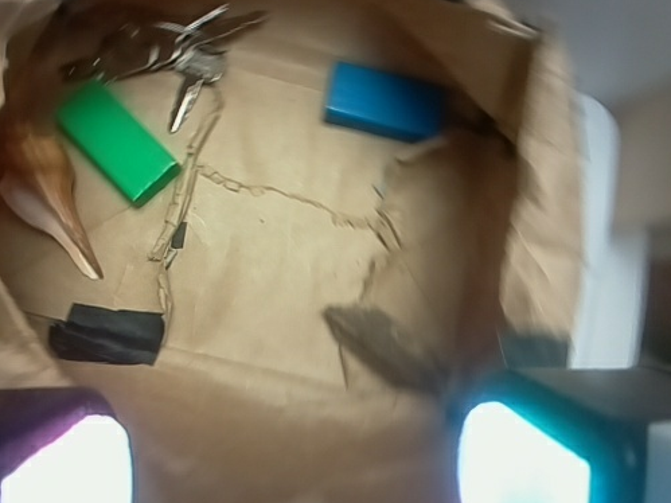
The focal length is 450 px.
Could you estimate how far pixel (x=327, y=378) is from the camera in centimeters? Tell me briefly. Roughly 23.3 cm.
Estimate depth: pixel (x=264, y=30). Report lengths in centimeters. Tell me briefly. 23.5 cm, roughly.
How far off is pixel (x=261, y=367) from whoever took this picture in centimeters? Answer in a sentence. That's 22.7 cm.
Is the camera more than 36 cm away from pixel (x=188, y=187)? Reply YES or NO. NO
